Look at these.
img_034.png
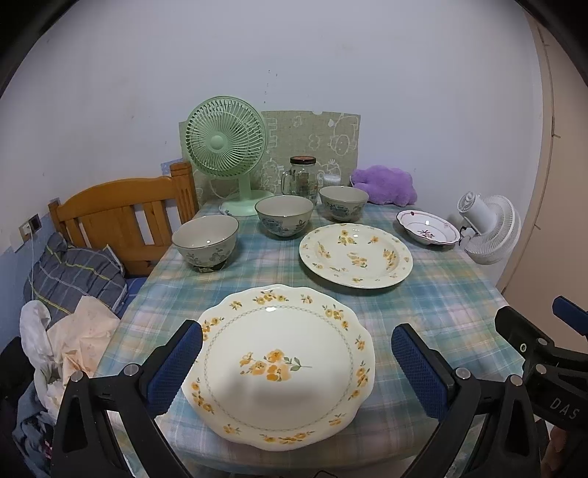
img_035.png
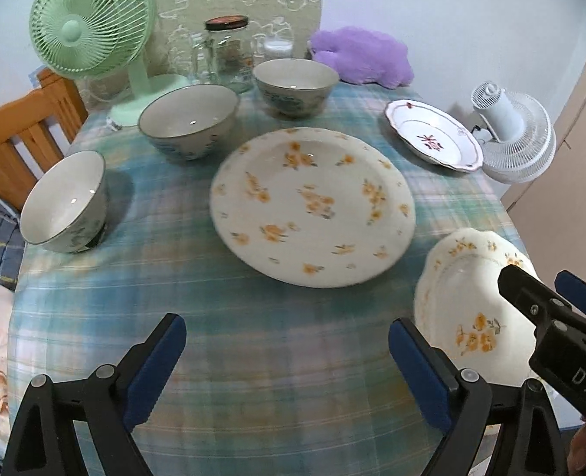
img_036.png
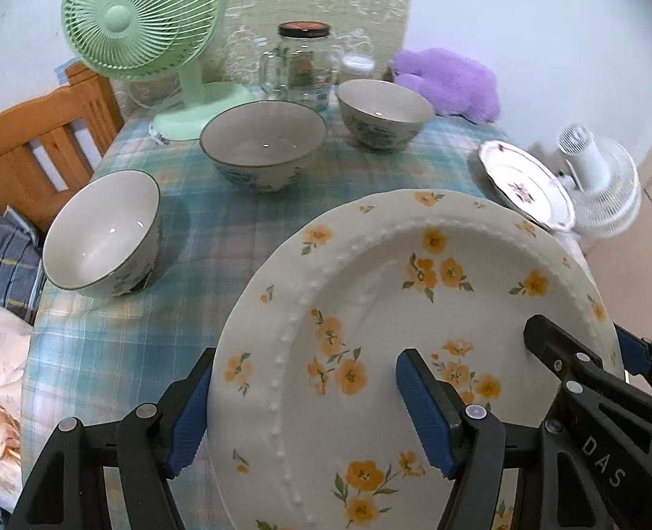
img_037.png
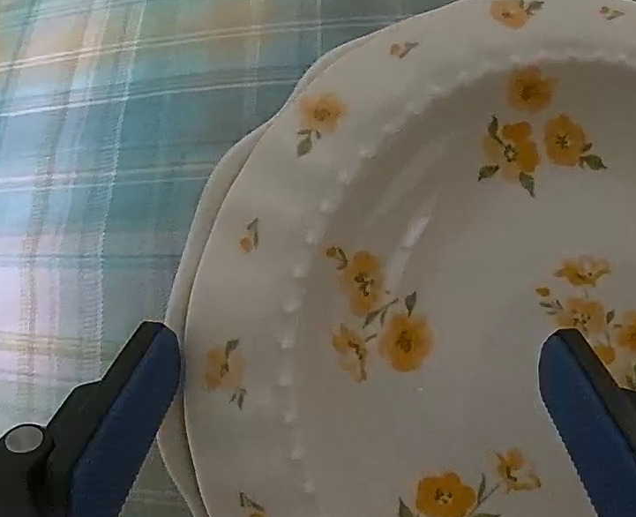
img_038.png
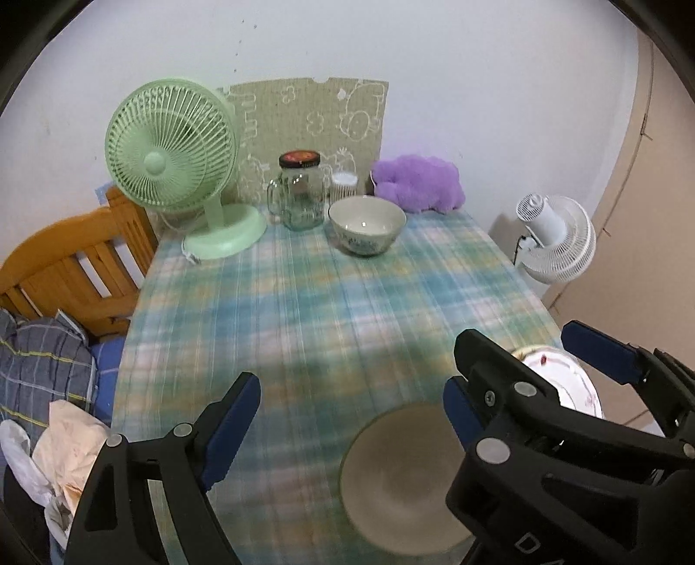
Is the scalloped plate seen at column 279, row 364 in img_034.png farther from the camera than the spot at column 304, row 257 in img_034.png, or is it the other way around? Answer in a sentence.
The spot at column 304, row 257 in img_034.png is the farther one.

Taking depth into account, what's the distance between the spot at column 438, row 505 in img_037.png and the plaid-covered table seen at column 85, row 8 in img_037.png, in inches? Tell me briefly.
~8.8 inches

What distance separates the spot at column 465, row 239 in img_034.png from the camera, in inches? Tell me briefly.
About 26.3 inches.

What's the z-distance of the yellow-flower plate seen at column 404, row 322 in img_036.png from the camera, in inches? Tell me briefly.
The depth is 5.2 inches.

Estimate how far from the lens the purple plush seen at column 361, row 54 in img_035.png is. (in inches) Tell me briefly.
About 16.2 inches.

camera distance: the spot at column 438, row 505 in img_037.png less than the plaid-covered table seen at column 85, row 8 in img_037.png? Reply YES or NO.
YES.

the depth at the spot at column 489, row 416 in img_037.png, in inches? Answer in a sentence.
The camera is 5.3 inches from the spot at column 489, row 416 in img_037.png.

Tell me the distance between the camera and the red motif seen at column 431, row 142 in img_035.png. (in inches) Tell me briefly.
Roughly 14.5 inches.

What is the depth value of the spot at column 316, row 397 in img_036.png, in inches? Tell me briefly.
Looks like 4.1 inches.

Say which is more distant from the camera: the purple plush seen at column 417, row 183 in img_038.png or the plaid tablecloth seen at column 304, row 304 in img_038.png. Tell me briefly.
Looks like the purple plush.

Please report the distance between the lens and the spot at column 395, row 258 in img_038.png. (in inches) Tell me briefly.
Maybe 17.5 inches.

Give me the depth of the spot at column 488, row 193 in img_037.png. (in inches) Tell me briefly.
5.6 inches.

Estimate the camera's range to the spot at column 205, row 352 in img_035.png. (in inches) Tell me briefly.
7.8 inches.

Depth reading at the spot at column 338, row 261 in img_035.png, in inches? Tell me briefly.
Roughly 8.5 inches from the viewpoint.

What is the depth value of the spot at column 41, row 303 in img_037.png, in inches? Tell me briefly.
6.7 inches, roughly.

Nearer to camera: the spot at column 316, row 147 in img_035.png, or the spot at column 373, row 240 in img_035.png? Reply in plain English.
The spot at column 373, row 240 in img_035.png, by the look of it.

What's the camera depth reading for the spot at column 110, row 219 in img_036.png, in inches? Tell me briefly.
Depth: 8.9 inches.

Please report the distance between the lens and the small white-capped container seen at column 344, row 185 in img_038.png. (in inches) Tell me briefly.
Close to 19.0 inches.

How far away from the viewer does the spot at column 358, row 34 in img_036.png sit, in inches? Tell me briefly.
Around 15.6 inches.

